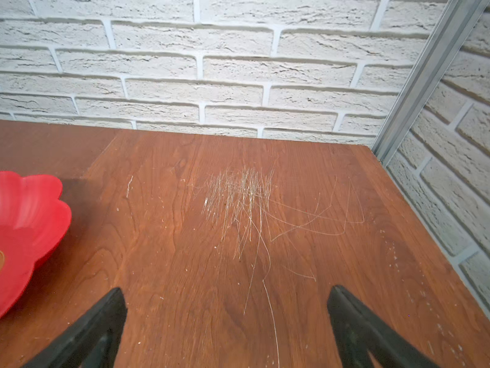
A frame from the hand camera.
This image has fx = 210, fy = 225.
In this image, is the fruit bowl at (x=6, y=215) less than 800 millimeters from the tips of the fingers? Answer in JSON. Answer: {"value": true}
